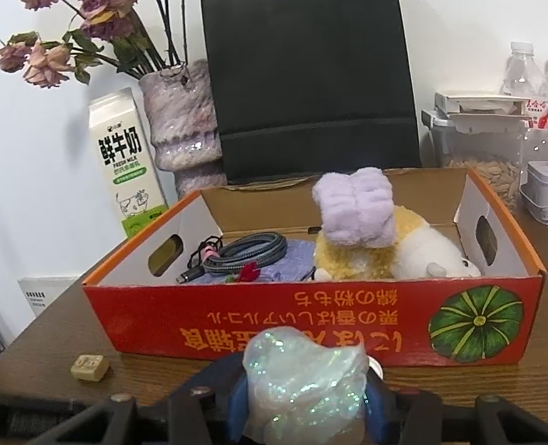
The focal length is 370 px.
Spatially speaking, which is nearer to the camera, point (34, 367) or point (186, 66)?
point (34, 367)

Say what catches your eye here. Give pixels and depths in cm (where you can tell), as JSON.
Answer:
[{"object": "milk carton", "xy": [127, 164], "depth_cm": 49.1}, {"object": "black paper bag", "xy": [309, 90], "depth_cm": 42.1}, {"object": "plush toy", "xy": [408, 253], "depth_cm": 26.3}, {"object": "coiled cable", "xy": [250, 248]}, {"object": "glittery translucent pouch", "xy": [304, 396], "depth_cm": 10.6}, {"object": "purple fluffy band", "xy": [354, 209]}]

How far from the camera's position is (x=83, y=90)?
0.654 metres

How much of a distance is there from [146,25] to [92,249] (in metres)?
0.545

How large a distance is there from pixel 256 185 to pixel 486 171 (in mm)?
271

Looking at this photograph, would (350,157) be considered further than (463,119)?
Yes

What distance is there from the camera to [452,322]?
18.5cm

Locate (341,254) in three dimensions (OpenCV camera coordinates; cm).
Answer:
(5.3, 2.5, 28.4)

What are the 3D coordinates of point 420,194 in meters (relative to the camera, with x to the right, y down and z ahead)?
(0.160, -0.034, 0.383)

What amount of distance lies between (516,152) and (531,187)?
54mm

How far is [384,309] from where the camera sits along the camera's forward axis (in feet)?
0.638

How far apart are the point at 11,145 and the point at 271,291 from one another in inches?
37.45

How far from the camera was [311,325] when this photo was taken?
214 millimetres

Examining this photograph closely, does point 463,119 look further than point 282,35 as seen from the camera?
No

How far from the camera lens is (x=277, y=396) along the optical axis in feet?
0.354

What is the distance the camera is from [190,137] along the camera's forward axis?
483 mm

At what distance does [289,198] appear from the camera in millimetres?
433

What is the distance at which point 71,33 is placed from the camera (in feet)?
1.474
